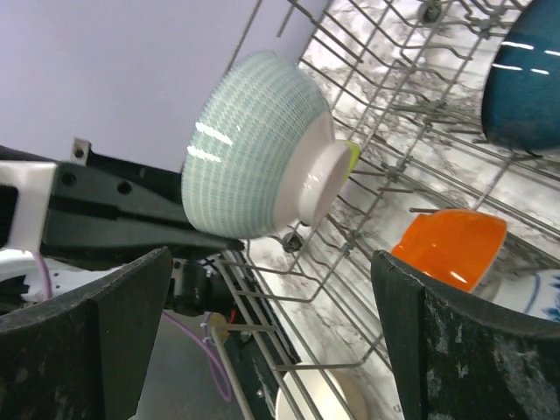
Is the dark teal bowl located at [521, 91] still farther away than 0.27 m along the line the tool tip is pointing? Write 1 for yes and 0 for no. 0
By how much should the gripper move forward to bring its tips level with the orange bowl located at [453, 244] (meters)? Roughly 0.064 m.
What's the z-distance of the blue-patterned bowl located at [265, 166] from the camera (meters)? Roughly 0.158 m.
In which direction and by how much should the end effector translate sideways to align with the orange bowl located at [453, 244] (meters)? 0.134 m to the right.
Sideways distance, fingertips to the blue-patterned bowl located at [265, 166] (meters)? 0.002 m to the left.
How much left-right adjustment before the fingers are lined up with the dark teal bowl located at [521, 91] (meters)? 0.166 m to the right.
